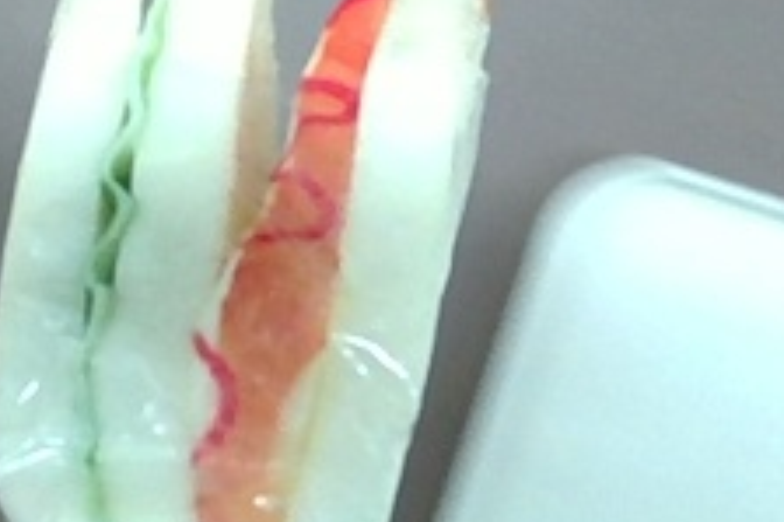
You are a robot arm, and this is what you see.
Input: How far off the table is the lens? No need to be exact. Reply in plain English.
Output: It's 43 cm up.
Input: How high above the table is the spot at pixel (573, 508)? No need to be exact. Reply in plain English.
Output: It's 0 cm up.
